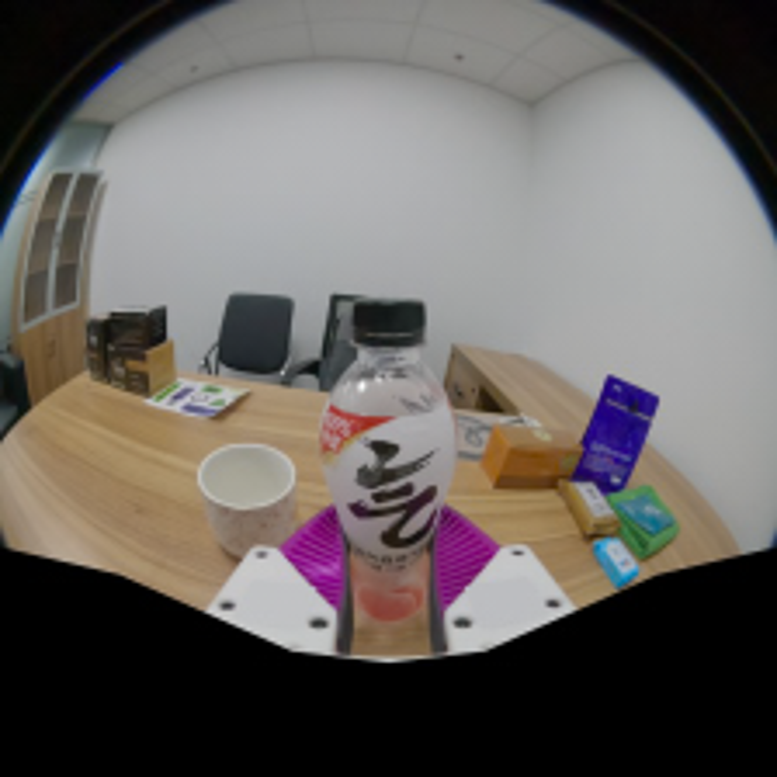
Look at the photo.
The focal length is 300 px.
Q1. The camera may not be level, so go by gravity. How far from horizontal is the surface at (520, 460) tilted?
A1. 89°

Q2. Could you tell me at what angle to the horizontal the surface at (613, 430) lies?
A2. 79°

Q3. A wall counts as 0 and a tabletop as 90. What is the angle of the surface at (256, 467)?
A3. 11°

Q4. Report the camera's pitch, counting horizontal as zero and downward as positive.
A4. 21°

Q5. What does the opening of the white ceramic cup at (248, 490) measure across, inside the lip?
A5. 85 millimetres

